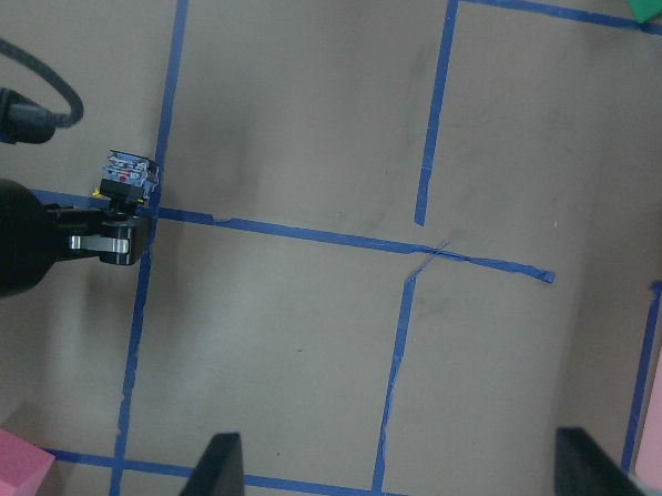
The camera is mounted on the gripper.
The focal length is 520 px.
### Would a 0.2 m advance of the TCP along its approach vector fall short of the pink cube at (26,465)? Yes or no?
Yes

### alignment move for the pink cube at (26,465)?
The lateral and vertical move bringing the gripper in line with the pink cube at (26,465) is 0.302 m to the left and 0.152 m down.

